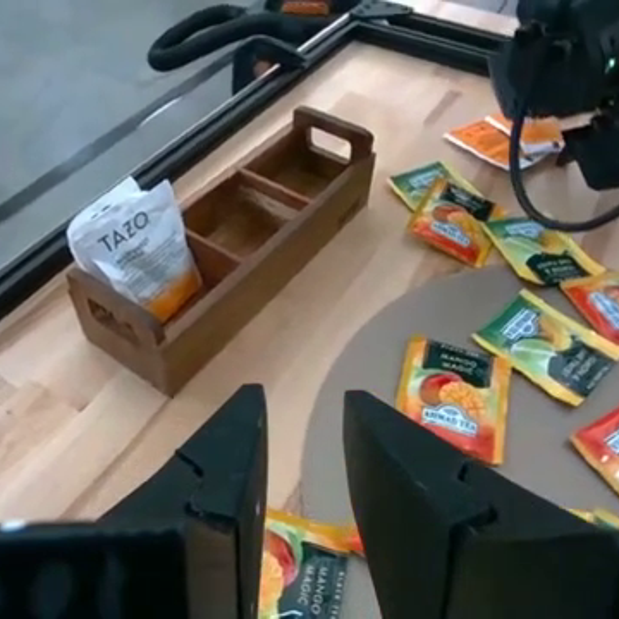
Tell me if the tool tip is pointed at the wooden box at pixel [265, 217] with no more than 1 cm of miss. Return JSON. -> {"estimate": false}
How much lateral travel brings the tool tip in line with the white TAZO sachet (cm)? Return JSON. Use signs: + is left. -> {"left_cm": 9.0}
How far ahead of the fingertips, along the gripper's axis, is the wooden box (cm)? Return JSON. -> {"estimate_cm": 31.8}
